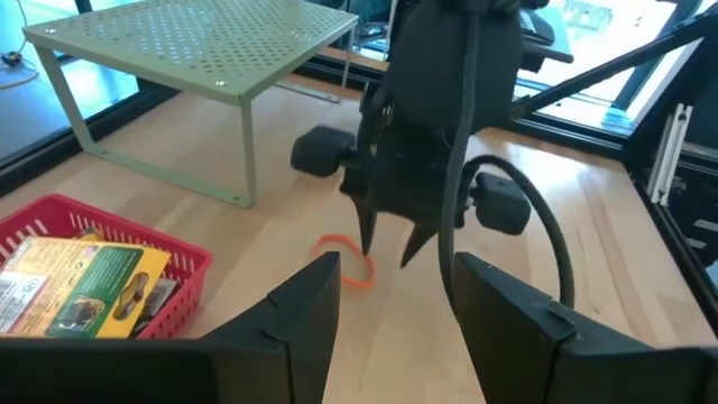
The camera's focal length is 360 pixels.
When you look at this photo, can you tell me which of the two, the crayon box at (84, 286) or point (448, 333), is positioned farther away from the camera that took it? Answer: The more distant is point (448, 333).
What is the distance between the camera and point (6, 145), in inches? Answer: Its depth is about 65.0 inches.
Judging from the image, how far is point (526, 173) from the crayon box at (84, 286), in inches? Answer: 20.9 inches or so.
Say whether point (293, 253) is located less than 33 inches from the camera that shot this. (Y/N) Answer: Y
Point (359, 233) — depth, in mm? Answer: Its depth is about 390 millimetres.
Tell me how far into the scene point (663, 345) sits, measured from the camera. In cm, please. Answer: Roughly 34.3 centimetres.
